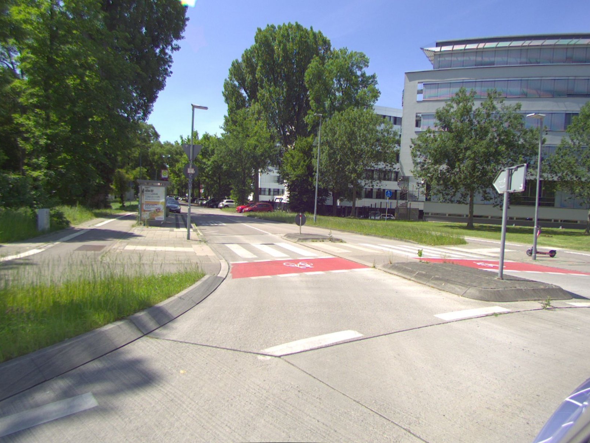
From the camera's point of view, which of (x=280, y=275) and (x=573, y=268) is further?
(x=573, y=268)

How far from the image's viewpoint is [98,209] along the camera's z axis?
27.8m

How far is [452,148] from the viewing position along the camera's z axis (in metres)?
29.4

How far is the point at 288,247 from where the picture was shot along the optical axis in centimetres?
1325

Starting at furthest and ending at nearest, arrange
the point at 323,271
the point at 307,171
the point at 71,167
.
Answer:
the point at 307,171 → the point at 71,167 → the point at 323,271

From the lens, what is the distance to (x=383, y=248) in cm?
1423

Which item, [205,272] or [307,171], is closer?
[205,272]

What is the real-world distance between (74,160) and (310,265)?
22.8 metres

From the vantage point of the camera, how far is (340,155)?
39850 millimetres

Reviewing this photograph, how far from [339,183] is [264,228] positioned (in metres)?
25.0

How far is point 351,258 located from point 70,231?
434 inches

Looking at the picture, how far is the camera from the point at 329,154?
39890 millimetres

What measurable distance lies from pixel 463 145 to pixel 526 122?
5.73 metres

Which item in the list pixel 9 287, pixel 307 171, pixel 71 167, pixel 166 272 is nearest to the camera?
pixel 9 287

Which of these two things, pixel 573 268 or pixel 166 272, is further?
pixel 573 268

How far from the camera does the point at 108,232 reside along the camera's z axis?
582 inches

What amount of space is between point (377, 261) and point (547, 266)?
18.7 feet

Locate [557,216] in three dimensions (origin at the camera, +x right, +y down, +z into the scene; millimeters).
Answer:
(26947, -464, 38553)

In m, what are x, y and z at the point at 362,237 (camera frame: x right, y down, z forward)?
(3.58, 0.81, 19.67)

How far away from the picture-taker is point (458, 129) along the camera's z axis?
29.8m

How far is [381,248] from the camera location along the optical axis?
559 inches

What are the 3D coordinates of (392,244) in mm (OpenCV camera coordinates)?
(4209, 977, 15958)

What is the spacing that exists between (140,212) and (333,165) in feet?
81.4
